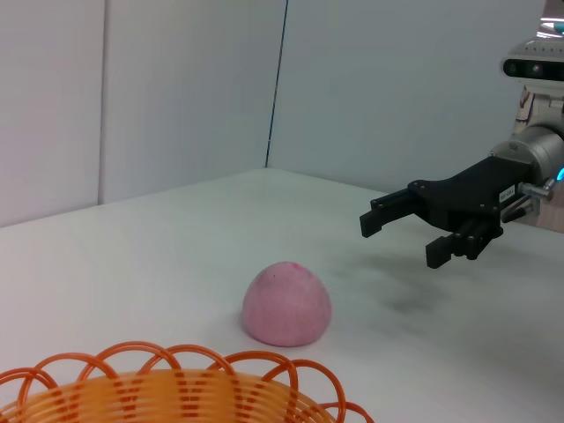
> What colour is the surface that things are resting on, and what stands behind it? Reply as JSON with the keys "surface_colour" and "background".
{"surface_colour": "white", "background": "plain pale panels"}
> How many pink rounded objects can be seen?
There is one pink rounded object.
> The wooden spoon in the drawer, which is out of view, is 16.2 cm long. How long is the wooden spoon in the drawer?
16.2 cm
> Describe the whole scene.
A pink, rounded object that looks like a peach sits on a white surface behind an orange woven basket with a looped rim. On the right, a robot arm with a black gripper reaches in over the surface. Plain pale panels stand in the background.
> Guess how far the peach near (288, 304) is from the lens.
34.6 centimeters
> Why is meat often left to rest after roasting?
Resting helps the meat keep more of its juices when it is cut.
